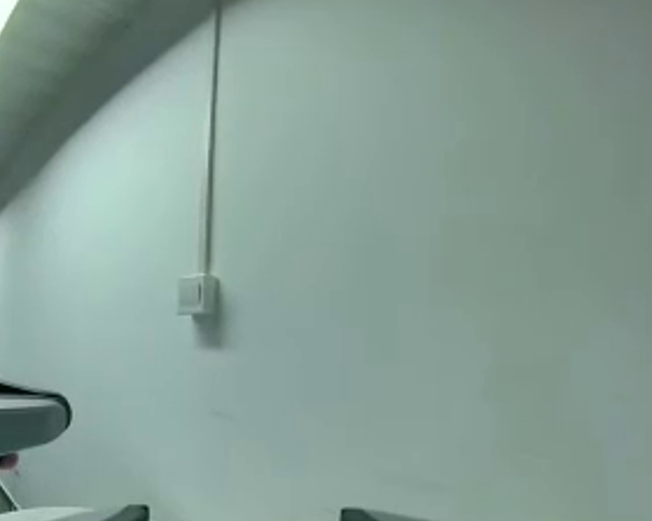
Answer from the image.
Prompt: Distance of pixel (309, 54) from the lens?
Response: 76.5 centimetres

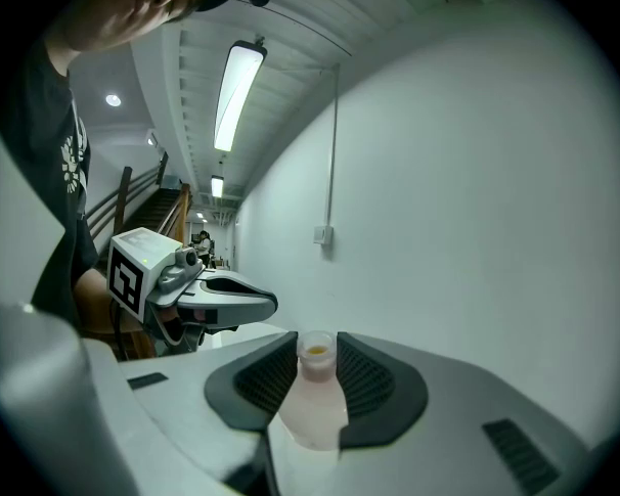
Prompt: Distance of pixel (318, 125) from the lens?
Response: 87.7 centimetres

